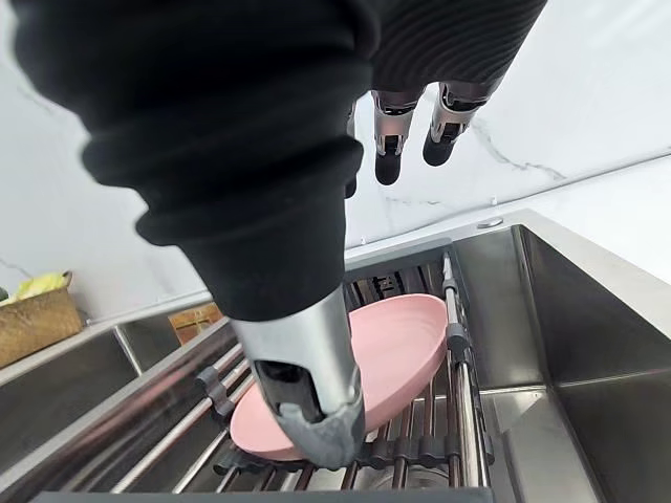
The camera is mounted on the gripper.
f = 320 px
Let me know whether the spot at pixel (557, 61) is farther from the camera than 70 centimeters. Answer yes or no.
No.
